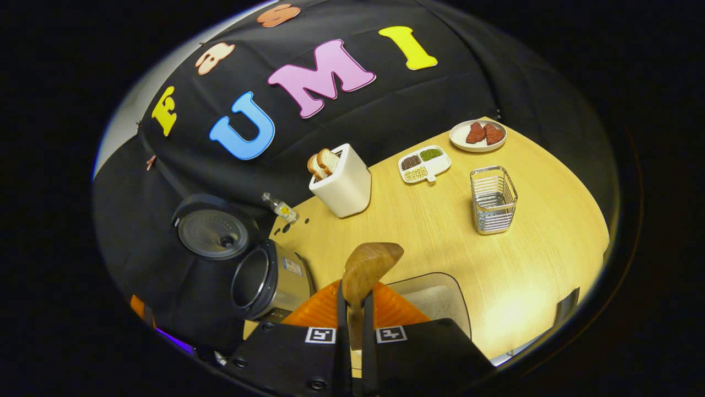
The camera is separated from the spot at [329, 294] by 4.3 in.
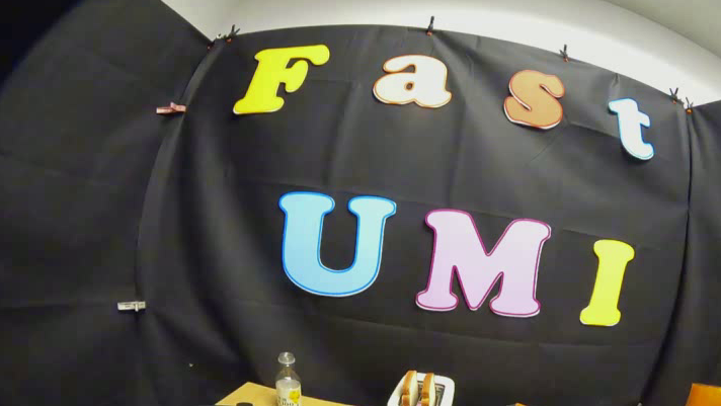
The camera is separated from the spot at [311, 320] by 33.7 in.
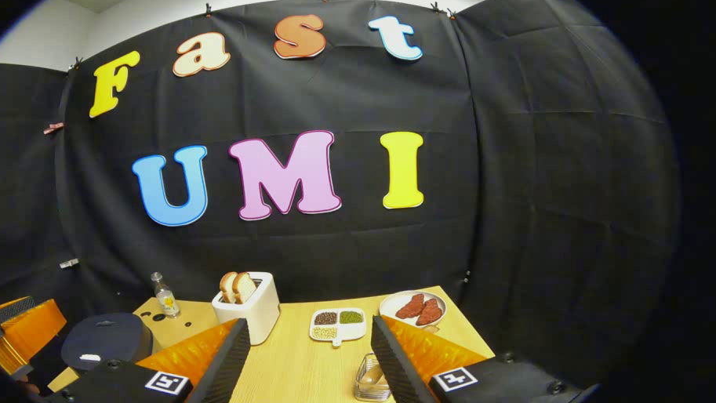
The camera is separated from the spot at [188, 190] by 29.1 in.
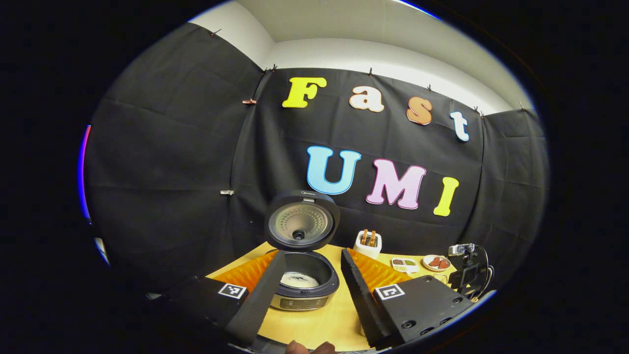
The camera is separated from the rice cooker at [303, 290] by 12.2 in.
